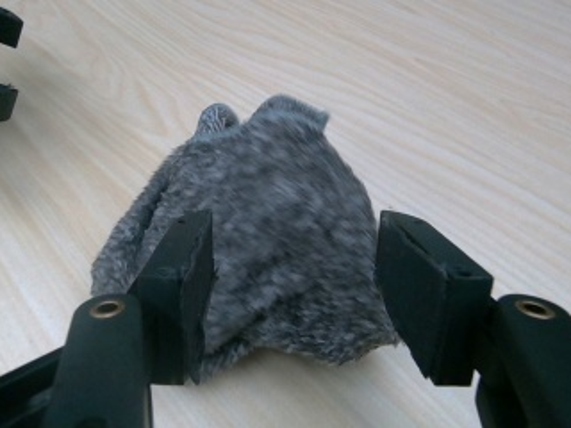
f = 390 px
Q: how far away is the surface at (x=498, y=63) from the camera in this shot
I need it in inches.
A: 12.4 inches
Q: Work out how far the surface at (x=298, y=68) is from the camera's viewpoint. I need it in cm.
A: 31.5 centimetres
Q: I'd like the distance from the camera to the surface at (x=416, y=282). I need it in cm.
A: 8.2 centimetres
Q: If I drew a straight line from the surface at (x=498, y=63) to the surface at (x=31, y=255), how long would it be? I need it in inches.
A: 14.4 inches
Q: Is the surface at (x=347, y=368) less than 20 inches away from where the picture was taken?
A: yes
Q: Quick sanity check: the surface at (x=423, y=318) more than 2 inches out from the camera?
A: yes
